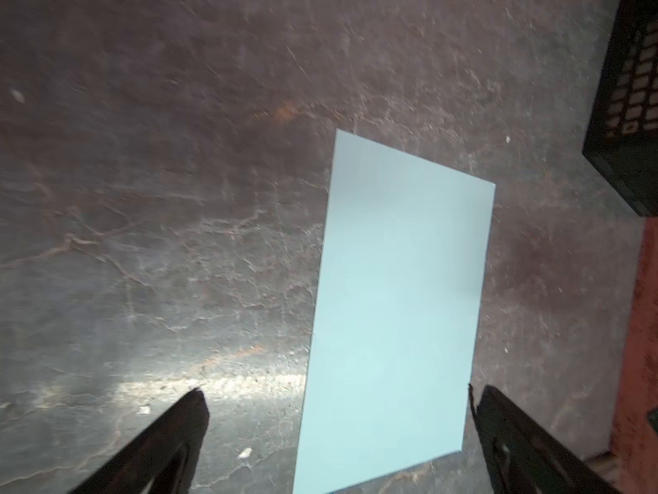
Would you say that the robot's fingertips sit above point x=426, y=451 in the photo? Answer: yes
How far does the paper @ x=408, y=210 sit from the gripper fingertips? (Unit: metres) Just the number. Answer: 0.204
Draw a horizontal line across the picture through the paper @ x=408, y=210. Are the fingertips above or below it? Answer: below
